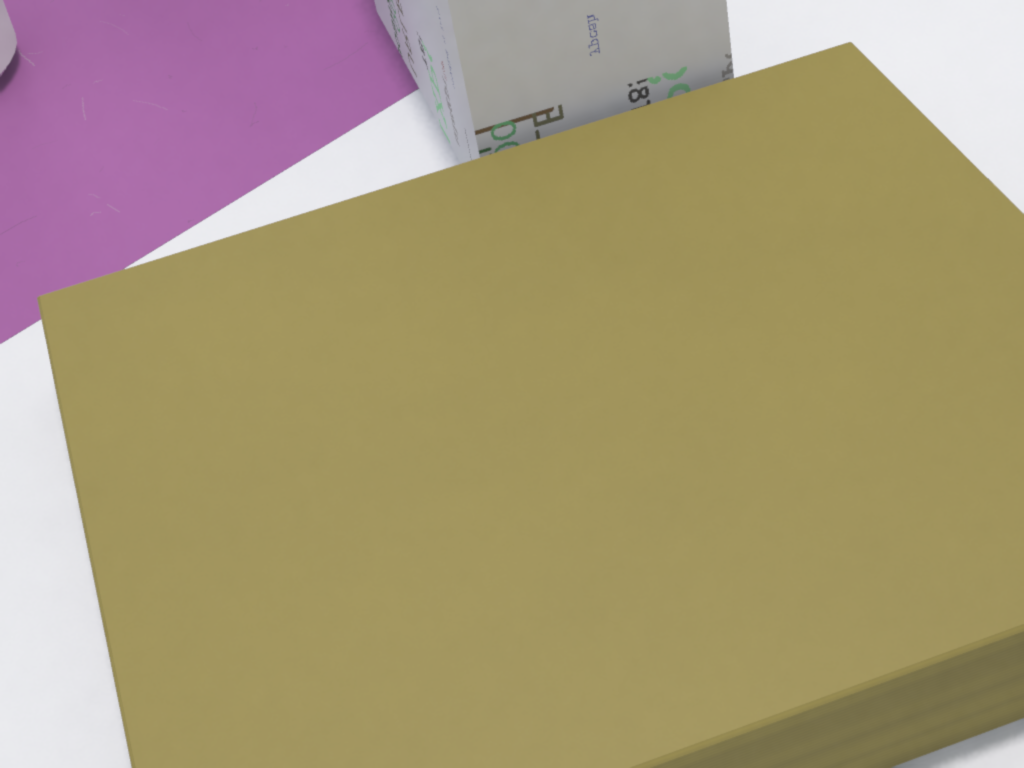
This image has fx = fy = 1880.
what depth is the point at (516,569) at
Give it in centimeters. Digits only.
Answer:
34.2
Please report the distance between the lens and the point at (86,567). Give it in centimeters. Digits only.
Answer:
39.8
Given the point at (44,489) and the point at (655,672), return the one farther from the camera.
Answer:
point at (44,489)
Find the distance between the point at (589,539) and the camera. Give it in centimeters. Digits only.
Answer:
34.5
how far the point at (516,569) from the point at (641,344)
Give it in centimeters. Digits only.
Answer:
6.6
Quick check: how far is the point at (44,489) from the point at (3,489)? Give it in centimeters. Digits only.
Answer:
1.0
